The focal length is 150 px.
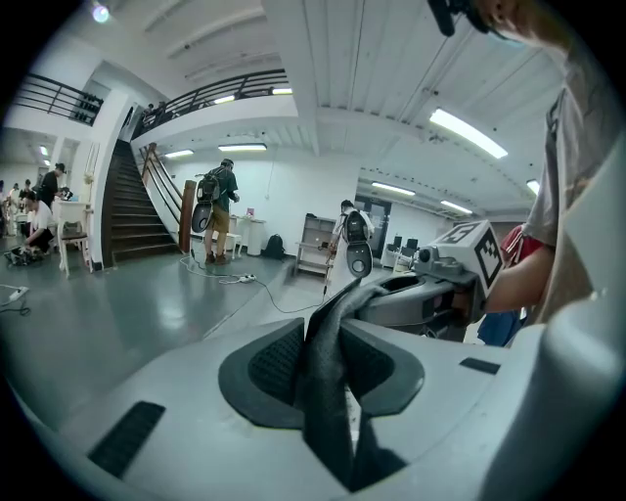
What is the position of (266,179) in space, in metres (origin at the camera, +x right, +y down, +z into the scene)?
(-1.123, -1.595, 3.095)

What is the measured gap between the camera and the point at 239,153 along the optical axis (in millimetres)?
3066

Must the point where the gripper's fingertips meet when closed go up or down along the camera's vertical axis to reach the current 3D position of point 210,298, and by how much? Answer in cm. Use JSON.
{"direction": "down", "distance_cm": 39.6}

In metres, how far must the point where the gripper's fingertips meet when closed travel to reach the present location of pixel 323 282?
2.91

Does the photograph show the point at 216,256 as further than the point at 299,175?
No

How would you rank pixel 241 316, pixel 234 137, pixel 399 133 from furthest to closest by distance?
pixel 234 137, pixel 399 133, pixel 241 316

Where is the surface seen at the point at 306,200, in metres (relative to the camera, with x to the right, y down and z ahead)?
(-0.197, -1.065, 3.090)

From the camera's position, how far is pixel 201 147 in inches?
114.45

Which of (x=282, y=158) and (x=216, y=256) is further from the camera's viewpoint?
(x=282, y=158)

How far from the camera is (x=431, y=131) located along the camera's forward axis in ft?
4.95

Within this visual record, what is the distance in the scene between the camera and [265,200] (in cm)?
313.8

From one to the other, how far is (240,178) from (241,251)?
178.4 centimetres

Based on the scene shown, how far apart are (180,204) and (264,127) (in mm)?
2114

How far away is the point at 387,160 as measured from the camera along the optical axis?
112.42 inches

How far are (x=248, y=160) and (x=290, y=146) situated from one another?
1051 mm

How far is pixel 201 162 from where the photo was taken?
315.0 centimetres

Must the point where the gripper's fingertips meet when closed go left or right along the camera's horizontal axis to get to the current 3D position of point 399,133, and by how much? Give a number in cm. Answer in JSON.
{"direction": "right", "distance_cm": 121.2}

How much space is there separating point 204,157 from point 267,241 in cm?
309.6

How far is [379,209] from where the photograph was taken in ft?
17.84

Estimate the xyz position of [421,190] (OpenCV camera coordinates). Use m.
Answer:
(3.073, -1.728, 3.616)

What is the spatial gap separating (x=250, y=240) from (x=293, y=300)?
63.42 inches

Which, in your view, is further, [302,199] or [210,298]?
[302,199]

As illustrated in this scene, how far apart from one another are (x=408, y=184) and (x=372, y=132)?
2.35 metres

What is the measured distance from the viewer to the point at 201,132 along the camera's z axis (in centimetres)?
209.1

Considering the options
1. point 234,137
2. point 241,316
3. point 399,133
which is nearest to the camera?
point 241,316

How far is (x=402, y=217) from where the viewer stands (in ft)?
17.10

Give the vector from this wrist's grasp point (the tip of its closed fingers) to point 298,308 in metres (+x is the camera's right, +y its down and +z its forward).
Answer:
(-0.232, 0.733, 1.756)
